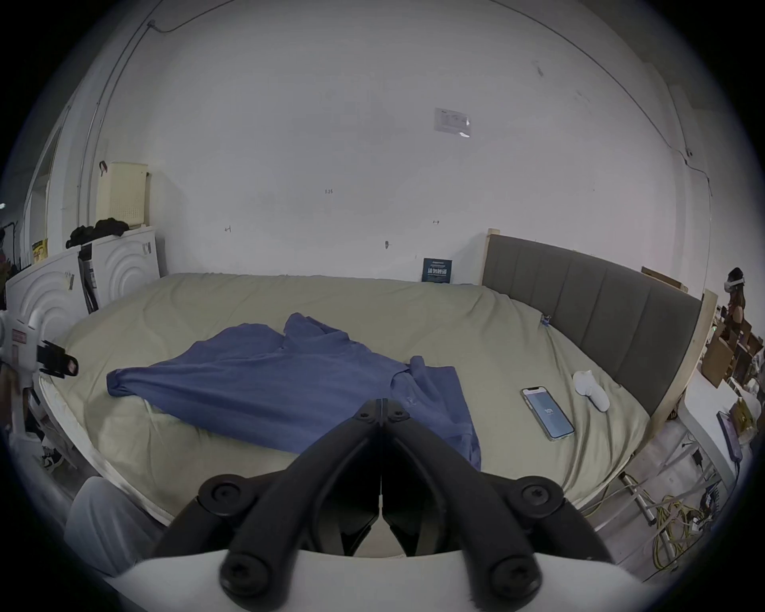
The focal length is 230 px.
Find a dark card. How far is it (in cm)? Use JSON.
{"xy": [437, 269], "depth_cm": 132.0}
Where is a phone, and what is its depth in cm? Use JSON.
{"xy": [546, 419], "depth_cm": 32.5}
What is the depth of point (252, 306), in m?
0.676
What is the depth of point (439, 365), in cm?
47.5
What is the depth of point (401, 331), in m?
0.605
